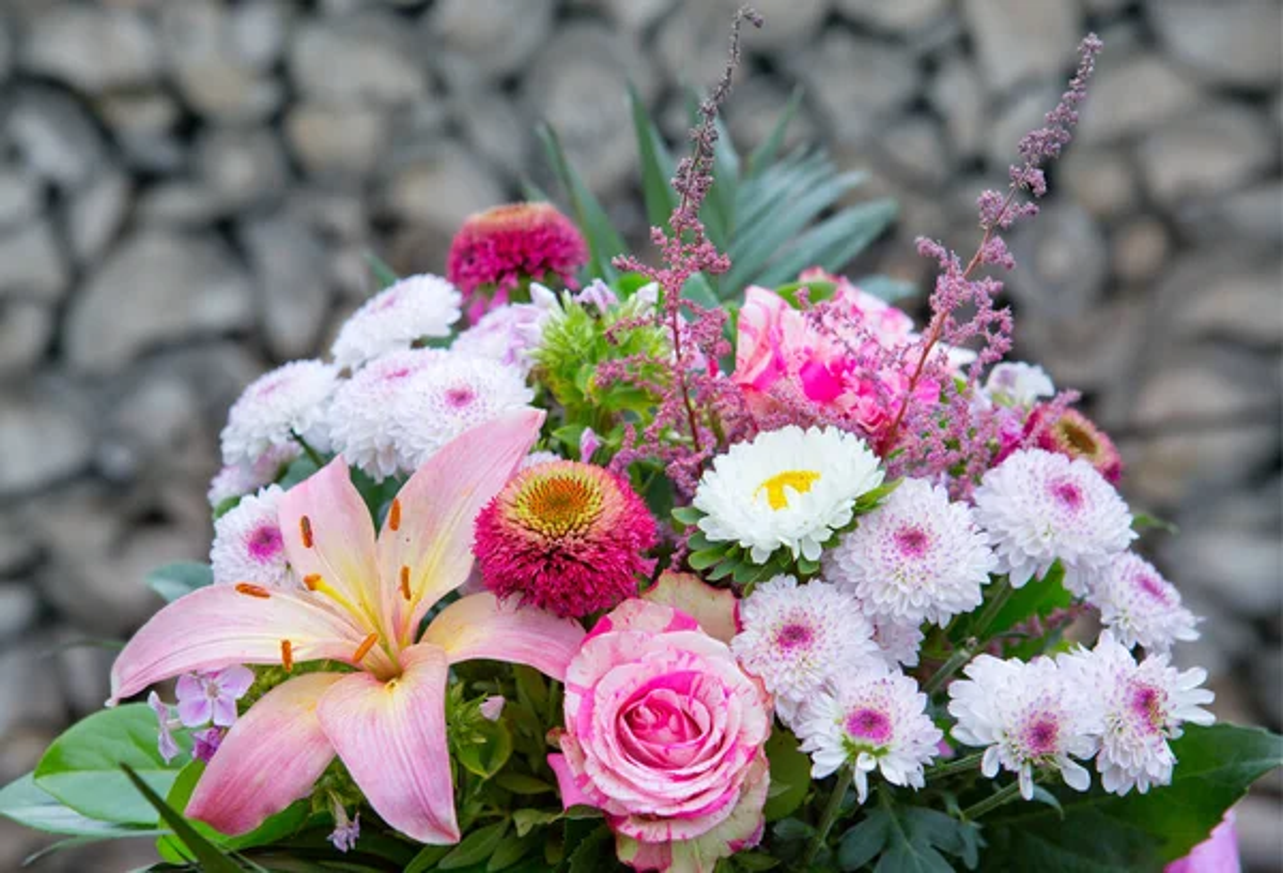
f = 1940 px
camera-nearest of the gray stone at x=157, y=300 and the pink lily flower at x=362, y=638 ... pink lily flower
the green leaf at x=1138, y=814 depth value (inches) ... 25
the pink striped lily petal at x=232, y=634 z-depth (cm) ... 57
